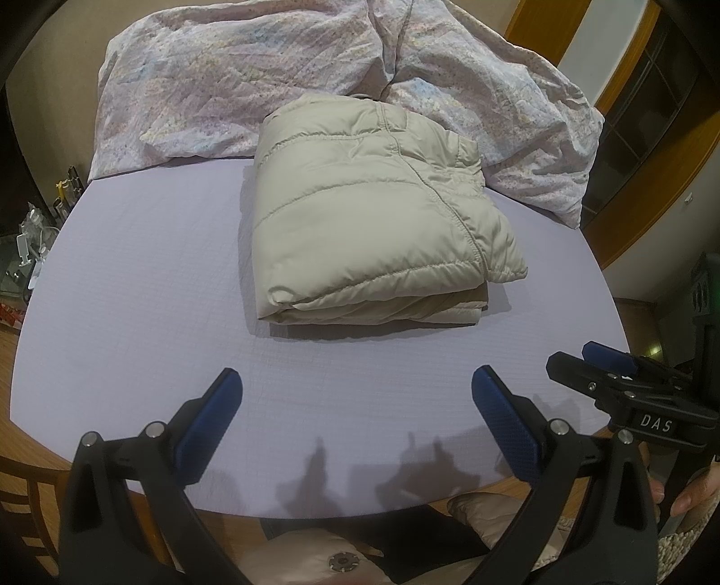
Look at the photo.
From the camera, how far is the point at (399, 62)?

Roughly 0.358 m.

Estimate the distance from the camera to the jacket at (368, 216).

Roughly 0.226 m.

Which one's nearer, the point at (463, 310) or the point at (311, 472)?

The point at (311, 472).

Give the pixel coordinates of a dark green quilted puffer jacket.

Not in the image.

